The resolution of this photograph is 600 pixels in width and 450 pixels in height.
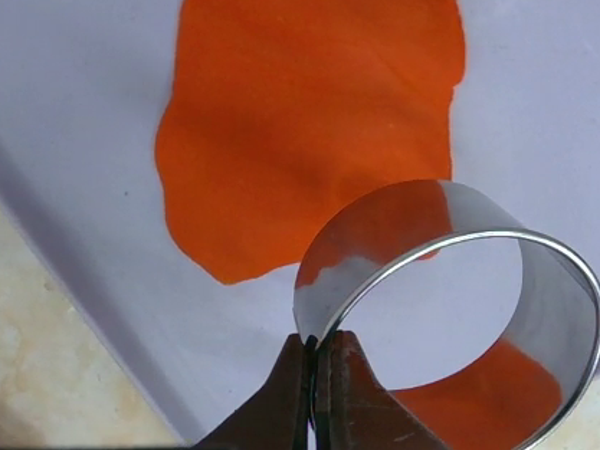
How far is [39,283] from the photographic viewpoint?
206 mm

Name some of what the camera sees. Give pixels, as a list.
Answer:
- shiny metal ring cutter (554, 338)

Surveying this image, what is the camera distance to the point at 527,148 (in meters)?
0.21

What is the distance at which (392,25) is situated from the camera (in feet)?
0.62

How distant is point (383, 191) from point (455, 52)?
0.213ft

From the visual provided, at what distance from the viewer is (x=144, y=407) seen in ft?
0.74

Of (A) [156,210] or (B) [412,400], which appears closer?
(B) [412,400]

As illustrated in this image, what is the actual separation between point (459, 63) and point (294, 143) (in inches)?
2.25

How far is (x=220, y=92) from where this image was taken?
189 millimetres

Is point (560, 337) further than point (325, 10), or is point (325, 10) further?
point (325, 10)

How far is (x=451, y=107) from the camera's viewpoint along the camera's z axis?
0.660ft

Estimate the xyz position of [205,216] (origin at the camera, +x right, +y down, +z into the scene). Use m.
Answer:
(-0.030, -0.003, 0.201)

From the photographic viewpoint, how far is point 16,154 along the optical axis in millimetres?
189

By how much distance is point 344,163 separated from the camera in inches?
7.91

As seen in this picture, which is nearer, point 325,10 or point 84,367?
point 325,10

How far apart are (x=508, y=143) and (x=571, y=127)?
0.90 inches

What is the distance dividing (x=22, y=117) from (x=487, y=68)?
14.2 cm

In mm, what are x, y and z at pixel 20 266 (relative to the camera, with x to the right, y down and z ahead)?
(-90, 14, 203)
